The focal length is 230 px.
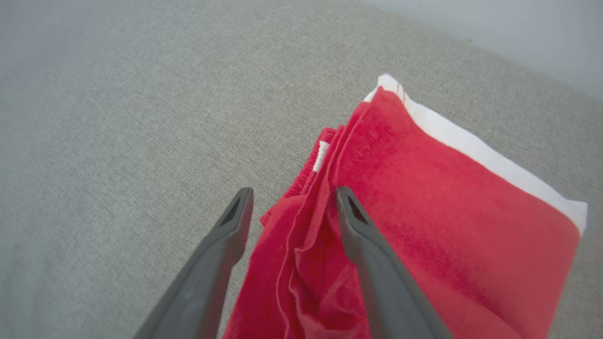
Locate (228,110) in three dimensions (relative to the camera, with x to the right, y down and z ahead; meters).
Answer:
(-0.064, -0.066, 0.199)

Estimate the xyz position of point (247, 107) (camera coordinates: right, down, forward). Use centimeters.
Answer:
(-4.7, -6.8, 19.8)

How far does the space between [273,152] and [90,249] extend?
16.8cm

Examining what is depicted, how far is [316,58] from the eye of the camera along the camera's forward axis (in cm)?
21.4

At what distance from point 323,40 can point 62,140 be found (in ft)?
0.891

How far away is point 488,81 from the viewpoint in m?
0.204

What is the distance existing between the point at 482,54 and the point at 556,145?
0.355 ft

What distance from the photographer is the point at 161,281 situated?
166 mm

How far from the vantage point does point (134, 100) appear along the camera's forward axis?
21.4cm

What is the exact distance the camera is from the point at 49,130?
221 millimetres

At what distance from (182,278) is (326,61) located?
21.2 centimetres

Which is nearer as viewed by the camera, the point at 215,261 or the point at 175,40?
the point at 215,261

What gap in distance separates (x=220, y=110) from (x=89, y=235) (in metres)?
0.149

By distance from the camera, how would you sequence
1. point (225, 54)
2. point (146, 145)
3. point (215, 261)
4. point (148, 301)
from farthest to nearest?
1. point (225, 54)
2. point (146, 145)
3. point (148, 301)
4. point (215, 261)

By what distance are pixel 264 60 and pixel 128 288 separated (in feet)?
0.725

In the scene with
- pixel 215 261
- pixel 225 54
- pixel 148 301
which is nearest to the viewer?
pixel 215 261

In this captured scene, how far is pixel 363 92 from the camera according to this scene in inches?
7.80

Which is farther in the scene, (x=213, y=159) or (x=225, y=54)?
(x=225, y=54)

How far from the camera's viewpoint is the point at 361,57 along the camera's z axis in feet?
0.703

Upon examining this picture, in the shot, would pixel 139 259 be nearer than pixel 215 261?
No

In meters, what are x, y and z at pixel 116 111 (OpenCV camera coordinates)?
(-0.175, -0.071, 0.212)

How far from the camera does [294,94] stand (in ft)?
0.655

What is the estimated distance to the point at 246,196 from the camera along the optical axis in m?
0.101
